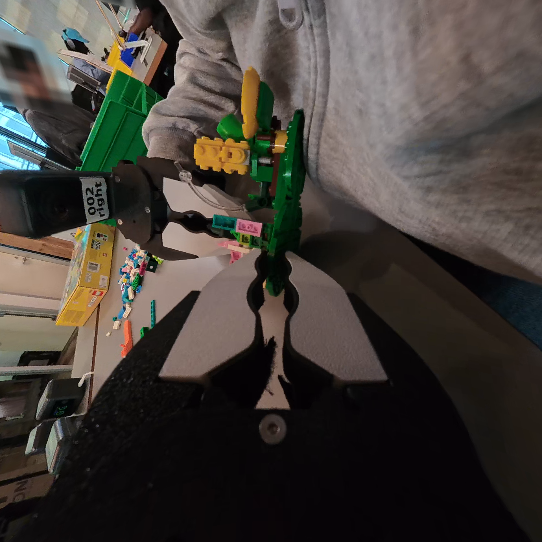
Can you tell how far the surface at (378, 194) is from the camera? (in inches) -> approx. 3.8 in
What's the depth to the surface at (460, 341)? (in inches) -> approx. 4.4 in
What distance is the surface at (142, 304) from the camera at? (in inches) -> approx. 15.7 in
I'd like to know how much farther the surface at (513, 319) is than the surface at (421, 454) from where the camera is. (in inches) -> approx. 2.5 in
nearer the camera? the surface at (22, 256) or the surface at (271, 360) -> the surface at (271, 360)
